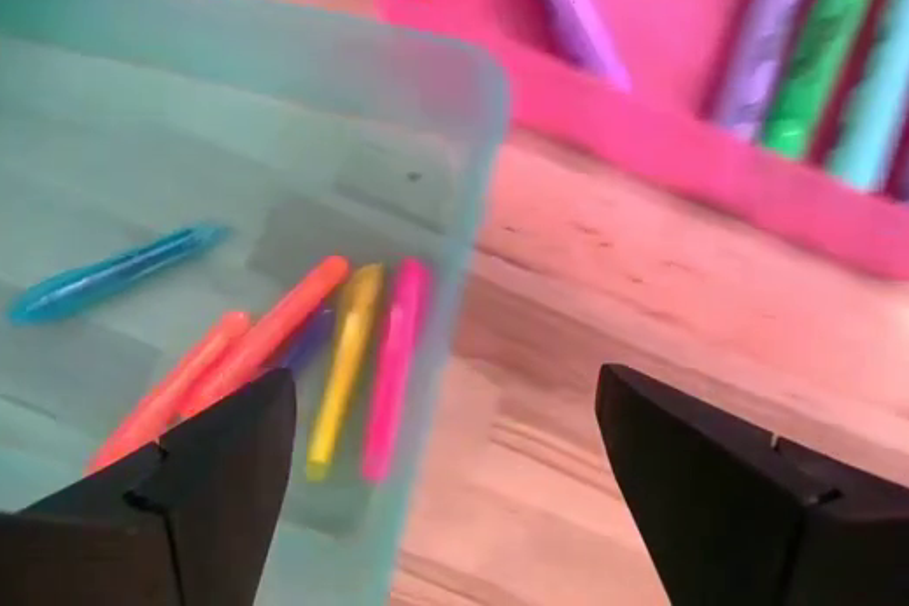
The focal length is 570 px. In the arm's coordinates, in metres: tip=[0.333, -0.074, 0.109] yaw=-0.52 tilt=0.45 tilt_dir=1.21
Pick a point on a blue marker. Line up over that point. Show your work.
Blue marker: pixel (859, 160)
Going straight down, the gripper lands at: (448, 362)
Gap right in the picture ≈ 0.160 m
Gap up in the picture ≈ 0.079 m
Picture right, in the arm's axes = (cos(yaw), sin(yaw)) = (cos(-0.52), sin(-0.52)) = (0.868, -0.497)
Picture up, in the arm's axes = (-sin(yaw), cos(yaw)) = (0.497, 0.868)
Move = gap right × picture right + gap up × picture up = 0.160 × (0.868, -0.497) + 0.079 × (0.497, 0.868) = (0.178, -0.011) m
New position = tip + move = (0.333, -0.074) + (0.178, -0.011) = (0.511, -0.085) m
Distance to move = √(0.178² + (-0.011)²) = 0.178 m
Lined up already (within 0.02 m)? 0.178 ≥ 0.02, so no
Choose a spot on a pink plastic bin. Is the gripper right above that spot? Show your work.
Pink plastic bin: pixel (641, 126)
Going straight down, the gripper lands at: (448, 362)
Gap right in the picture ≈ 0.067 m
Gap up in the picture ≈ 0.084 m
Picture right, in the arm's axes = (cos(yaw), sin(yaw)) = (cos(-0.52), sin(-0.52)) = (0.868, -0.497)
Picture up, in the arm's axes = (-sin(yaw), cos(yaw)) = (0.497, 0.868)
Move = gap right × picture right + gap up × picture up = 0.067 × (0.868, -0.497) + 0.084 × (0.497, 0.868) = (0.100, 0.040) m
New position = tip + move = (0.333, -0.074) + (0.100, 0.040) = (0.433, -0.034) m
Distance to move = √(0.100² + 0.040²) = 0.108 m
Lined up (within 0.02 m)? 0.108 ≥ 0.02, so no
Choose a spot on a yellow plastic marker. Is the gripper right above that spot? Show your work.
Yellow plastic marker: pixel (361, 291)
Going straight down, the gripper lands at: (448, 362)
Gap right in the picture ≈ -0.034 m
Gap up in the picture ≈ 0.028 m
Picture right, in the arm's axes = (cos(yaw), sin(yaw)) = (cos(-0.52), sin(-0.52)) = (0.868, -0.497)
Picture up, in the arm's axes = (-sin(yaw), cos(yaw)) = (0.497, 0.868)
Move = gap right × picture right + gap up × picture up = -0.034 × (0.868, -0.497) + 0.028 × (0.497, 0.868) = (-0.016, 0.041) m
New position = tip + move = (0.333, -0.074) + (-0.016, 0.041) = (0.317, -0.033) m
Distance to move = √((-0.016)² + 0.041²) = 0.044 m
Lined up (within 0.02 m)? 0.044 ≥ 0.02, so no
